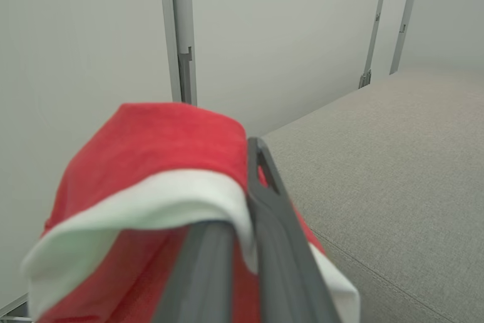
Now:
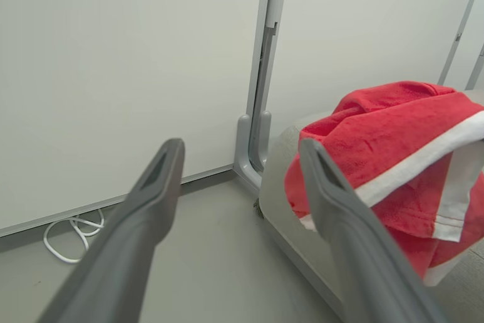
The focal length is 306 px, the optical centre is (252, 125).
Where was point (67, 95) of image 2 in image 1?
out of view
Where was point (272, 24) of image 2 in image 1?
[186, 49]
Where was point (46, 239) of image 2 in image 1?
out of view
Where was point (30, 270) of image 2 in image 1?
out of view
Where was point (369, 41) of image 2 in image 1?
[293, 42]
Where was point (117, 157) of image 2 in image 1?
[33, 241]
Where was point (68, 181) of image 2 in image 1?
out of view
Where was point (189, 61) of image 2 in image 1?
[95, 114]
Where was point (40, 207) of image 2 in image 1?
out of view
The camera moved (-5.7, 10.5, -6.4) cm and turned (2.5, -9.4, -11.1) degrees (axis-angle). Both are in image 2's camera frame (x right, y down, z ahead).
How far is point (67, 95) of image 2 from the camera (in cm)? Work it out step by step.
Match in image 1: out of view, so can't triangulate
Depth by eye ~ 59.5 cm
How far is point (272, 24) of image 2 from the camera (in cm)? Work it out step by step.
Match in image 1: (186, 49)
Lens distortion: small
With the camera's turn undone = (186, 49) rotated by (-2.5, 9.4, 11.1) degrees = (251, 58)
Disparity in y = 58 - 24 = 34 px
Pixels from centre = 58 - 125 = -67 px
Depth = (focal length * move down - pixels from centre * move ahead) / disparity = (306 * 10.5 - (-67) * (-6.4)) / 34 = (3213 - 428.8) / 34 = 2784.2 / 34 = 81.9 cm
